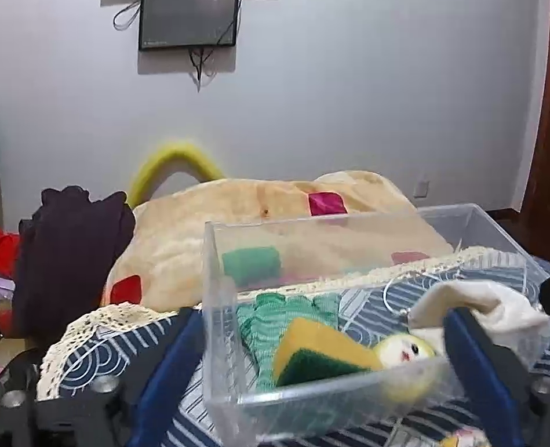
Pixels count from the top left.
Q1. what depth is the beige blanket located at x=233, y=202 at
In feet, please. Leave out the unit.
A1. 2.5

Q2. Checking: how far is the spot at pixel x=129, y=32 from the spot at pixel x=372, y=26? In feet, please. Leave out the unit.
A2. 3.5

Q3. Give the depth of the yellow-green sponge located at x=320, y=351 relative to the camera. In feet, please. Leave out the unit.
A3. 0.6

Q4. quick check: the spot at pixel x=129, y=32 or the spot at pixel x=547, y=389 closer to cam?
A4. spot at pixel x=547, y=389

